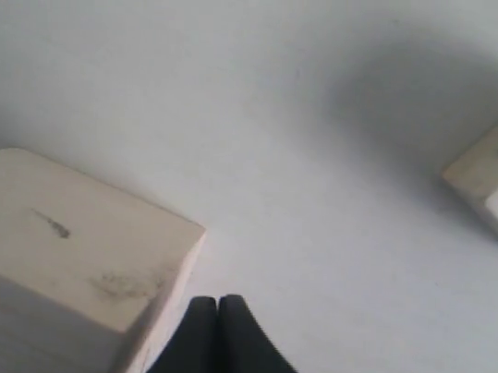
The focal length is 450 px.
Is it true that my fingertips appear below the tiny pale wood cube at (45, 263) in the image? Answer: yes
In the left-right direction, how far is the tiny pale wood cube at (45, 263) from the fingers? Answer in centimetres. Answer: 4.1cm left
